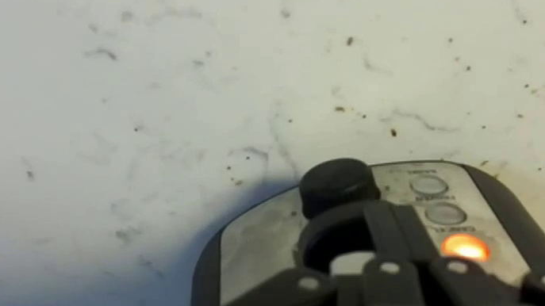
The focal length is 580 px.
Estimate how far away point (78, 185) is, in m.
0.248
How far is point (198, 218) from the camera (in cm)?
26.0
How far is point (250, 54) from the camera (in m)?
0.227
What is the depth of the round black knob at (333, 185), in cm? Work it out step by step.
Actual size: about 2.7 cm
Edges: (301, 195), (372, 174)
Size in pixels = sqrt((372 - 301)^2 + (195 - 174)^2) = 74 px
Depth = focal length * actual size / size in pixels = 580 * 2.7 / 74 = 21.2 cm
